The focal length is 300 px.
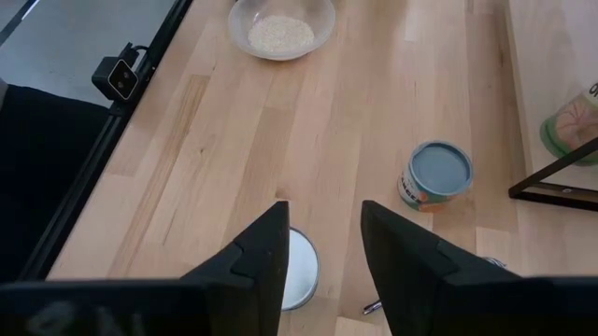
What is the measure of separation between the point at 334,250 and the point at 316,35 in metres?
0.32

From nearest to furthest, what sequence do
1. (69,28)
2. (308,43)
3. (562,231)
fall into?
(562,231) < (308,43) < (69,28)

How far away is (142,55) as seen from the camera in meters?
0.49

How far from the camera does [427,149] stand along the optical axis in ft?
1.09

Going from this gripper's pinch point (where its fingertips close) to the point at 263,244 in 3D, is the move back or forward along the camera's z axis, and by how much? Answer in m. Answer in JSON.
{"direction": "back", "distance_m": 0.038}

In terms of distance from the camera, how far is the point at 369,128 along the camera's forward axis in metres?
0.41

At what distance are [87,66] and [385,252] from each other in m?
2.06

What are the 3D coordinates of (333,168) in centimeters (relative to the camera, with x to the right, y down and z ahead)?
(4.8, -0.1, 38.6)

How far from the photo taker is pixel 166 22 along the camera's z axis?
0.52m

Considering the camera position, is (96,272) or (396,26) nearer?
(96,272)

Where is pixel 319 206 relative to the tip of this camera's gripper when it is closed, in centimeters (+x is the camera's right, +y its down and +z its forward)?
(1.8, 2.7, 25.6)

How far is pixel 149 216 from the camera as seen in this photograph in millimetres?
370

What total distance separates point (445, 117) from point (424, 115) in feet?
0.09

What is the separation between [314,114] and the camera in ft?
1.39

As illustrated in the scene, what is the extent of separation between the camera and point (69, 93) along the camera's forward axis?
158.1 centimetres

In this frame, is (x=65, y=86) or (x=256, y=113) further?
(x=65, y=86)

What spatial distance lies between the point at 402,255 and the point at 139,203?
37.7 centimetres

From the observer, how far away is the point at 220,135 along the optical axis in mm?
415

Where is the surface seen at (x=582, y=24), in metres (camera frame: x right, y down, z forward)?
(0.393, -0.197, 0.413)

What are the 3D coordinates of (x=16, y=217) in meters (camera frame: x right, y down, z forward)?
(-0.458, 0.080, 0.494)

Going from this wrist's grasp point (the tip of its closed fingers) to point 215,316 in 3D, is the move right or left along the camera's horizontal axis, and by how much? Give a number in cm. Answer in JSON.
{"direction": "left", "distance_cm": 2.0}

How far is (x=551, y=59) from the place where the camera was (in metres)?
0.39

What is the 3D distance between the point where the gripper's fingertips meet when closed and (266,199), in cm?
26.8

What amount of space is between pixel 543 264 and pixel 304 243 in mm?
274

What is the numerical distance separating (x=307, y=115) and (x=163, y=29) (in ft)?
1.00

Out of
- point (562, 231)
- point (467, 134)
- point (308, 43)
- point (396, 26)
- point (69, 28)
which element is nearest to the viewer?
point (562, 231)
